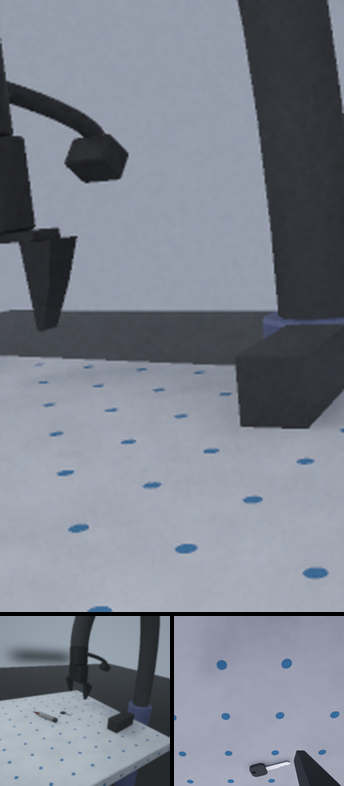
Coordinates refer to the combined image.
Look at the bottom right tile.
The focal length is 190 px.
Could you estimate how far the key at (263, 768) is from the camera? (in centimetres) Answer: 21.3 cm.
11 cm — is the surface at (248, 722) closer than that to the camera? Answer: Nope.
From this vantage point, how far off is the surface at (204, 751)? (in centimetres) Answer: 19.7 cm.
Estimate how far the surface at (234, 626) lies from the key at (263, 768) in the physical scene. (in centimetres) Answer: 15.0 cm.
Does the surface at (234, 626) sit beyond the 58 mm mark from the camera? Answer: Yep.
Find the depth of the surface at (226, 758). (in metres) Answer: 0.205 m.
